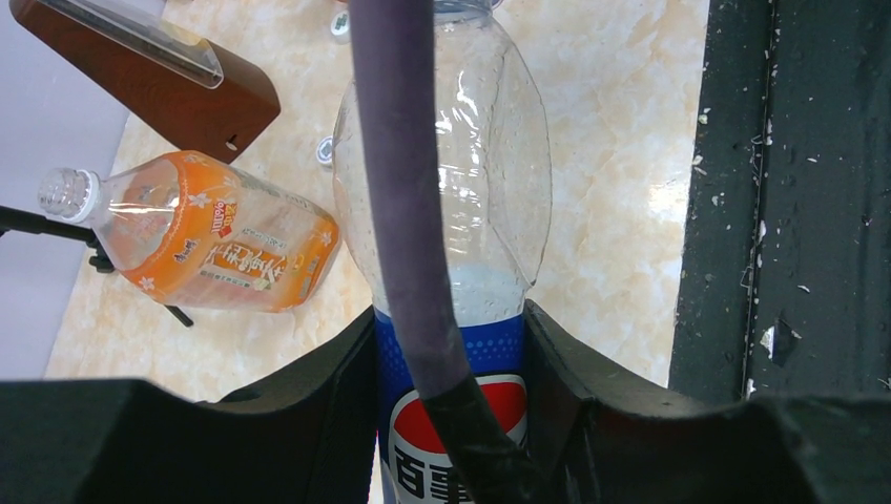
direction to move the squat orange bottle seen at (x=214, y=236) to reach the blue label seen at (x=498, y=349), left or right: right
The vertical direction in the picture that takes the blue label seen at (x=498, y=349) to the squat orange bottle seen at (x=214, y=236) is up.
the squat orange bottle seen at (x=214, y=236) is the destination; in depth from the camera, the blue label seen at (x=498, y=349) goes farther
